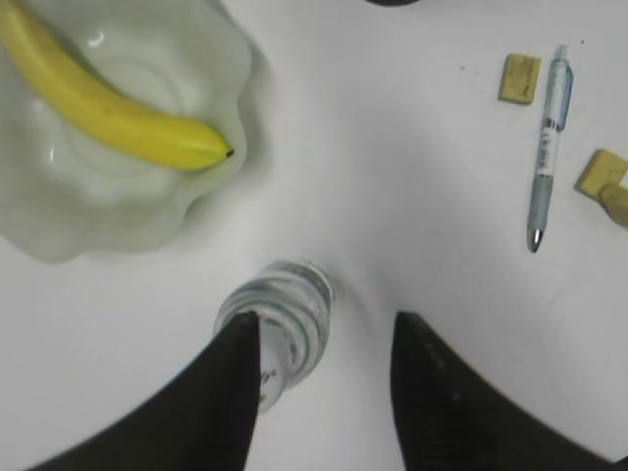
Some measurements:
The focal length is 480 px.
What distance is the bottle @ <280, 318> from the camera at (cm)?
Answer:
Its depth is about 21.5 cm.
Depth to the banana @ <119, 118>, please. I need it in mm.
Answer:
Estimated at 314 mm.
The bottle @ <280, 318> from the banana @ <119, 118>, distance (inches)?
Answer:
They're about 7.3 in apart.
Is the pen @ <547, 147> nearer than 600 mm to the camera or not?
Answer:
Yep
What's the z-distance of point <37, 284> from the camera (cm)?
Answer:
36.1 cm.
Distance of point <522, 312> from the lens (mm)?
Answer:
Maybe 341 mm.
